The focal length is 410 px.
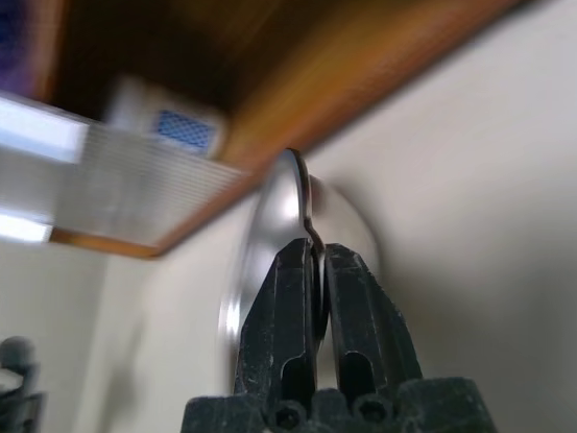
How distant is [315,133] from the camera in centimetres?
26.0

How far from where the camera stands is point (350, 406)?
0.072 meters

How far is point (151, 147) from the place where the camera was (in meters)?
0.269

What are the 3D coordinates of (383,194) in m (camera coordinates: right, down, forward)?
(0.047, -0.011, 0.205)

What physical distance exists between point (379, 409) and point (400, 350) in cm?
1.4

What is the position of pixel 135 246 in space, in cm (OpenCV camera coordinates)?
(-17.1, 3.4, 45.0)

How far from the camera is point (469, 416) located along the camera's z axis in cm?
5.8

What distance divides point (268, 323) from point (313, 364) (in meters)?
0.011

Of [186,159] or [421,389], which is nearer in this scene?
[421,389]

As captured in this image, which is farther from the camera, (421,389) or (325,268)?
(325,268)

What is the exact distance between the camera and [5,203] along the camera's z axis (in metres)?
0.356

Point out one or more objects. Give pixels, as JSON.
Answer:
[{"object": "blue label", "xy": [165, 121]}]

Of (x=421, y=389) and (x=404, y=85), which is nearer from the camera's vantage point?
(x=421, y=389)

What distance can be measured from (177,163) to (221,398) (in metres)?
0.246

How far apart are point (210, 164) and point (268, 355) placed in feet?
0.773

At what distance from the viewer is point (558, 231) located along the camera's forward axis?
135mm

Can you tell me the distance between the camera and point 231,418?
0.196 ft

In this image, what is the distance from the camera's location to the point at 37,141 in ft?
0.865
